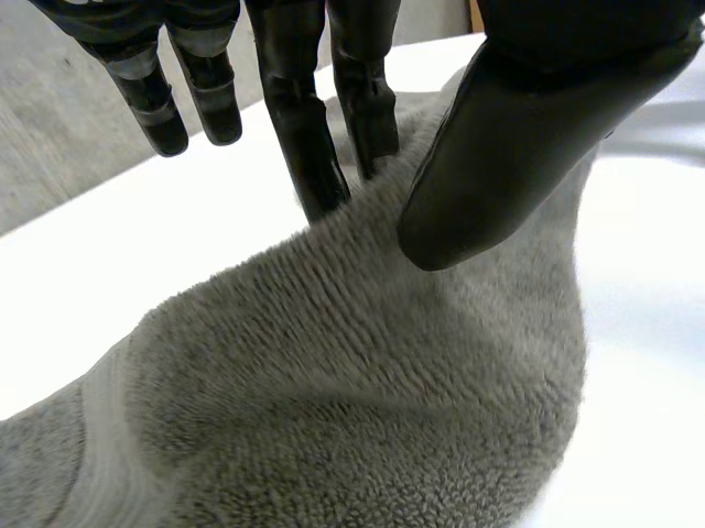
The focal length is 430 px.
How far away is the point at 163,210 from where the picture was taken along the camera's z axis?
44.7 centimetres

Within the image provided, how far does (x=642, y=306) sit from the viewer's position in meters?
0.192

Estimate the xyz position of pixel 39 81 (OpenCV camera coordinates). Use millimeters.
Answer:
(-400, -237, 545)

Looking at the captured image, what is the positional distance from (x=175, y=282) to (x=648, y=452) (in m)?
0.289

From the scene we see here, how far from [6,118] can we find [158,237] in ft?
1.058

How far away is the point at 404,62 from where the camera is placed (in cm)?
73.8

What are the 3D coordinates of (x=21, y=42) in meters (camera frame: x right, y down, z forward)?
(-0.407, -0.277, 0.526)

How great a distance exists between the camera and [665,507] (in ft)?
0.429

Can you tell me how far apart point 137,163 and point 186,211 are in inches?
11.65

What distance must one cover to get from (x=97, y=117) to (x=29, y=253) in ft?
0.807

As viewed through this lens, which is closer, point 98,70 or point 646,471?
point 646,471

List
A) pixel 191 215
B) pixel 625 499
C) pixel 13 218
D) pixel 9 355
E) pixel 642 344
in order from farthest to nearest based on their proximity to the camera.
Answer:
1. pixel 13 218
2. pixel 191 215
3. pixel 9 355
4. pixel 642 344
5. pixel 625 499

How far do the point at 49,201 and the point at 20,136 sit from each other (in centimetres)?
8.5

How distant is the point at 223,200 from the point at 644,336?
14.22 inches

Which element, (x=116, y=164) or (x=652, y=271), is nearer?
(x=652, y=271)

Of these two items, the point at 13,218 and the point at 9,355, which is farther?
the point at 13,218

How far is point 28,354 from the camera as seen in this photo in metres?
0.286

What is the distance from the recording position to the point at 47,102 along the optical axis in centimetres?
55.6

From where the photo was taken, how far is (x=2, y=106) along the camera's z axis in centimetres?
52.3

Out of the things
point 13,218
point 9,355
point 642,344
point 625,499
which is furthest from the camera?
point 13,218

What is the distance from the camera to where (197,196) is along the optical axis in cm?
45.4

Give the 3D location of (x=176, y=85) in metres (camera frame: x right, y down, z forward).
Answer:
(-0.279, -0.289, 0.678)

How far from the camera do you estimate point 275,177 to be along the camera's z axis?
438 mm
